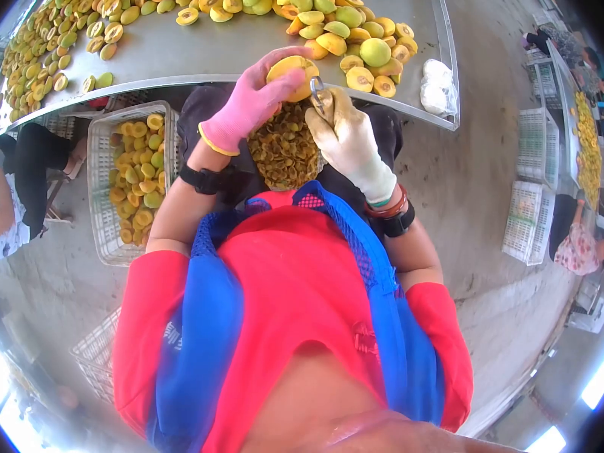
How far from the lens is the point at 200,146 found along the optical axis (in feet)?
0.896

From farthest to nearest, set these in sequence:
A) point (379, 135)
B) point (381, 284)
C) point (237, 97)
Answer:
point (379, 135)
point (237, 97)
point (381, 284)

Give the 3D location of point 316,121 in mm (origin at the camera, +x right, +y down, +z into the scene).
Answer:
(18, -126, 257)

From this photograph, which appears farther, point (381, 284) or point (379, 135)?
point (379, 135)

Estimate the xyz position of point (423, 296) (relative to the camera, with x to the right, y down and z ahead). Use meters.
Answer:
(0.158, 0.091, 0.262)

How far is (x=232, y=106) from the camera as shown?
246 millimetres

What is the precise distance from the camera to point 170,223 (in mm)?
294

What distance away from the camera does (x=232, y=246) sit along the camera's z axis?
0.262 metres

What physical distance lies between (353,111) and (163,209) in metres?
0.288

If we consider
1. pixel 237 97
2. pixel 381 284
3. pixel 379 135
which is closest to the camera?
pixel 381 284

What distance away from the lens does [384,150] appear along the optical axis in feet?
1.498

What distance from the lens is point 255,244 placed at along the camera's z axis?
0.271 metres

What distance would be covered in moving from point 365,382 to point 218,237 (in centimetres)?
26.3

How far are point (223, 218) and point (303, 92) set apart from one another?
0.686 ft

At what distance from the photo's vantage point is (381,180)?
0.282 m

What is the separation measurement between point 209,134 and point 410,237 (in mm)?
315

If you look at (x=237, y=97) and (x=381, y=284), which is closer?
(x=381, y=284)

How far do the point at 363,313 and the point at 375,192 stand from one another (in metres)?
0.152

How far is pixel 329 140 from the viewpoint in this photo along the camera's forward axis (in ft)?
0.841

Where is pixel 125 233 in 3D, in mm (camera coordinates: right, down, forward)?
(-679, 28, 702)

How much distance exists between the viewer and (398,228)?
1.026 feet

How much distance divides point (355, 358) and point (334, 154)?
0.717 feet
